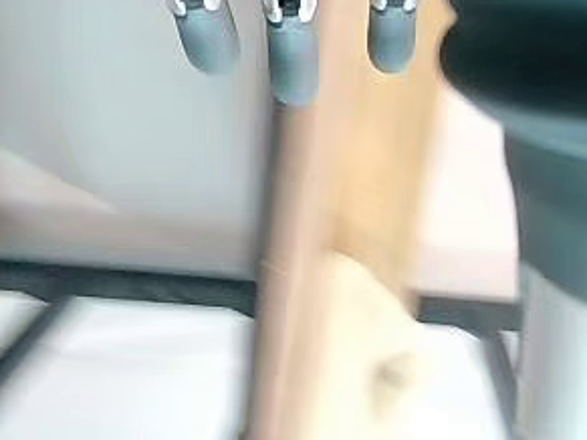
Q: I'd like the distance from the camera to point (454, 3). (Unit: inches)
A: 2.6 in.
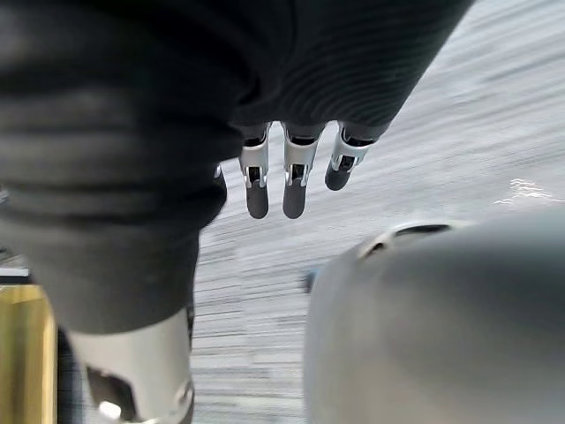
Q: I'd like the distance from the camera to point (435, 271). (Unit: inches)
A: 5.5 in.
